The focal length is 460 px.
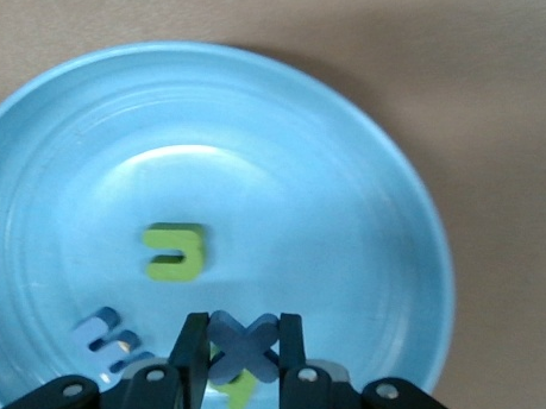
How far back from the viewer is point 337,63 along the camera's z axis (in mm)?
172

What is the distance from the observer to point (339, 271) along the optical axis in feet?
0.631

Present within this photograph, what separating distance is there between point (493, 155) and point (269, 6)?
0.103 metres

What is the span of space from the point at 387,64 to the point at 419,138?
3.1 centimetres

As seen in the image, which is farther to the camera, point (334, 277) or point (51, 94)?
point (334, 277)

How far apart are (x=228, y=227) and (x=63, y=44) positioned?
98 millimetres

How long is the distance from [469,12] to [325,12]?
52mm

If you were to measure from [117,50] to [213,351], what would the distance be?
105 mm

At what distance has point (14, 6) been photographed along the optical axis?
6.89 inches

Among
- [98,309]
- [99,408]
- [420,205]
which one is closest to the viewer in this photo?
[99,408]

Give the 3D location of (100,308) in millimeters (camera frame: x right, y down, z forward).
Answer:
(-78, 47, 208)

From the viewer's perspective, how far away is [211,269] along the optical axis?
0.649ft

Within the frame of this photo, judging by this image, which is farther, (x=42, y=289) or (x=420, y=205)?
(x=42, y=289)

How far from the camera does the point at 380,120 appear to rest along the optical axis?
178 millimetres

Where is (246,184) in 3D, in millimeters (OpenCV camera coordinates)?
(-10, -8, 185)

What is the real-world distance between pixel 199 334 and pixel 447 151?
0.377 feet

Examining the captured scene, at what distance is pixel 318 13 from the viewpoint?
167 millimetres

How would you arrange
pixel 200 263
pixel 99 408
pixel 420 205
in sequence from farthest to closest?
pixel 200 263, pixel 420 205, pixel 99 408

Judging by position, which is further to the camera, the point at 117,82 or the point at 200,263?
the point at 200,263

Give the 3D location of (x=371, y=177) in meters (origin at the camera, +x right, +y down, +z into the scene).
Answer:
(0.036, -0.010, 0.170)

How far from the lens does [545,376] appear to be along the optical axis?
0.207m

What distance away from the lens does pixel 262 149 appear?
0.178m

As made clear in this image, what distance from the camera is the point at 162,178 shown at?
0.187 m
